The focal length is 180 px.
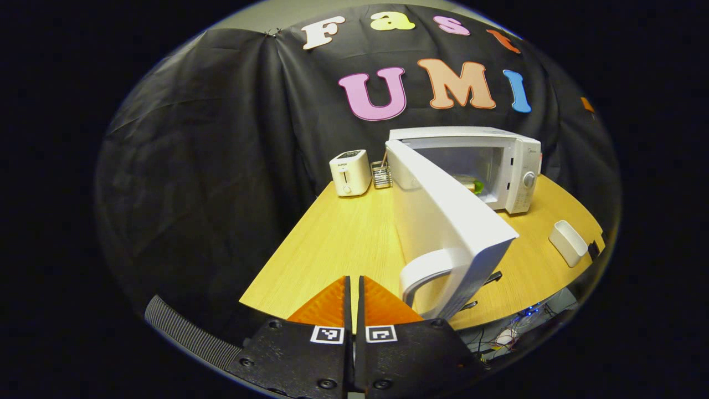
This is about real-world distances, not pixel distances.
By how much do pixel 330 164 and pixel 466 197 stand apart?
0.571 metres

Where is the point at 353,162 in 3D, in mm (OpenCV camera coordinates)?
(-3, -163, 605)

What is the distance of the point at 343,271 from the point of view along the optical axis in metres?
0.347

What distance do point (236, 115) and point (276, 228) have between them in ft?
1.748

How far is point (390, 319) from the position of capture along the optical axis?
3.12 inches

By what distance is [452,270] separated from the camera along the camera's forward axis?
97 mm

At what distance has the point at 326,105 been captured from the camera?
725 mm

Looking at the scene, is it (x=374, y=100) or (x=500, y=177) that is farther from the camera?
(x=374, y=100)

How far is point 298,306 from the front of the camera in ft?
0.892

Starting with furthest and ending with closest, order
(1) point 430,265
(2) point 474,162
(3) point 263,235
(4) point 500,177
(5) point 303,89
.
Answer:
(5) point 303,89
(3) point 263,235
(2) point 474,162
(4) point 500,177
(1) point 430,265

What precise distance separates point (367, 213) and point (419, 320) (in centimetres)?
47.5

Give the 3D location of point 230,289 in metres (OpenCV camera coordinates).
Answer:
(-0.424, 0.332, 0.424)

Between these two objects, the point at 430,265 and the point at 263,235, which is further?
the point at 263,235

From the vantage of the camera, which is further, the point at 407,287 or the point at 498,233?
the point at 407,287

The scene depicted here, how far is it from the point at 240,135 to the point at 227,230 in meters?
0.380

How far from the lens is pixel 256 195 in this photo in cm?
58.0

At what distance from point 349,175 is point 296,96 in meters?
0.583

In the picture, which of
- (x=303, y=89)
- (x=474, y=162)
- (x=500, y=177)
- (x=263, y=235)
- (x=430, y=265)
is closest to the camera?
(x=430, y=265)

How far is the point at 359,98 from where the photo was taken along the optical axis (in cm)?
68.2

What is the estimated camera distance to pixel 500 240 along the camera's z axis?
0.229 feet

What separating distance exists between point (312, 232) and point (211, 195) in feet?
1.141

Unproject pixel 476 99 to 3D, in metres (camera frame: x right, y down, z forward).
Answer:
(0.552, -0.537, 0.521)

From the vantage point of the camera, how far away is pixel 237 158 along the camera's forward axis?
0.498 meters
